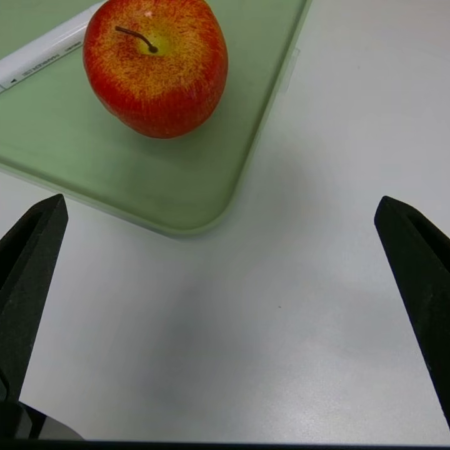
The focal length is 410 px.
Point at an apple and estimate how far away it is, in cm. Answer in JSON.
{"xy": [154, 42], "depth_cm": 20.8}
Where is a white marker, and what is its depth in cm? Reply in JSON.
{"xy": [60, 41], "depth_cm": 27.2}
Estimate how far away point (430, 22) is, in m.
0.248
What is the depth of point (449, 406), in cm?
8.2
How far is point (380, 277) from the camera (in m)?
0.239
